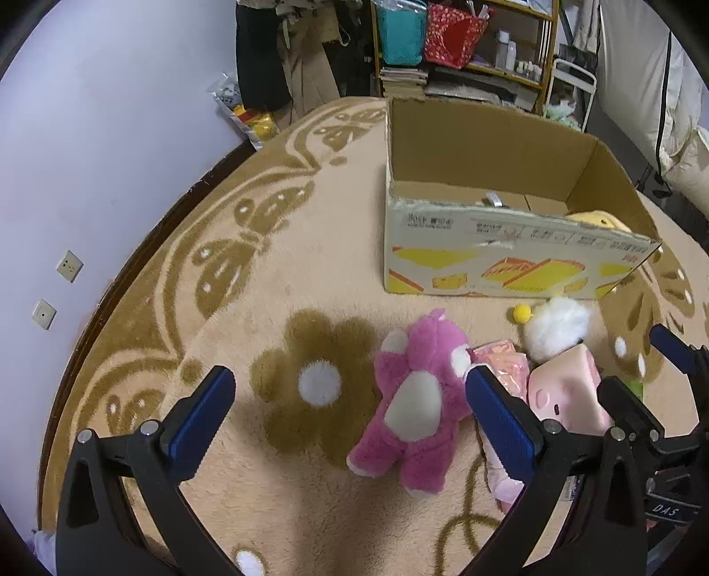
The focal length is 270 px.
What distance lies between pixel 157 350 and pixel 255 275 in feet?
0.45

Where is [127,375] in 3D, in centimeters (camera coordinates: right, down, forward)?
(-24.4, 9.4, 21.3)

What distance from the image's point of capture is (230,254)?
282 mm

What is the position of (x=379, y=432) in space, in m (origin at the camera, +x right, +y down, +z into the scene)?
(0.017, 0.086, 0.147)

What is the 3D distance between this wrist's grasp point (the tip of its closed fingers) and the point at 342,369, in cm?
7.6

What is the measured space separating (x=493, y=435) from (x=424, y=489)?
80 mm

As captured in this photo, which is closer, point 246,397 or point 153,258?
point 246,397

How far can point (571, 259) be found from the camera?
0.504 feet

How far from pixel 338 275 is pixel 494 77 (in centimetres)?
111.9

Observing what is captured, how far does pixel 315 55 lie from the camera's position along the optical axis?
2.495 ft

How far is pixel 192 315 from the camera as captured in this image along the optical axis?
24.8cm

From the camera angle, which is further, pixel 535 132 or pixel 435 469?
pixel 535 132

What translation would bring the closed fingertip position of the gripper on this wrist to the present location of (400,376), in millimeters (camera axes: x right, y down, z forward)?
(31, 19, 29)

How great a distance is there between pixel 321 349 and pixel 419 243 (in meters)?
0.11

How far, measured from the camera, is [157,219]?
0.89 metres

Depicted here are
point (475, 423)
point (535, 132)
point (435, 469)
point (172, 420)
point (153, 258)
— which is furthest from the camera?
point (153, 258)

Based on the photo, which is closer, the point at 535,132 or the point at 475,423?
the point at 475,423

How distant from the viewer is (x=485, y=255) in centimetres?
16.6

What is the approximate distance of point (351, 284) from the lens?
23.9cm

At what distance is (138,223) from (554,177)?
1.22 m

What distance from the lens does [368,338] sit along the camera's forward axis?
0.21 m

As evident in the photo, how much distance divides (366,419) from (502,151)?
0.28 meters

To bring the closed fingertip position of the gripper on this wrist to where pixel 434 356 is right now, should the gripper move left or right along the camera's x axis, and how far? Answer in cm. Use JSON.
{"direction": "right", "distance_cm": 5.1}

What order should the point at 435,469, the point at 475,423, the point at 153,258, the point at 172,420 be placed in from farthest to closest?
the point at 153,258 → the point at 475,423 → the point at 435,469 → the point at 172,420

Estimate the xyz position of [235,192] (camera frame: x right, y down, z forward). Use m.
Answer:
(-0.163, -0.136, 0.344)

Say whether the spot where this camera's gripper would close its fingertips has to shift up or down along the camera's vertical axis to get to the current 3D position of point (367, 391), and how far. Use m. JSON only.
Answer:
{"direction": "down", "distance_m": 0.040}

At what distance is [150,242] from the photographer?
87.6 cm
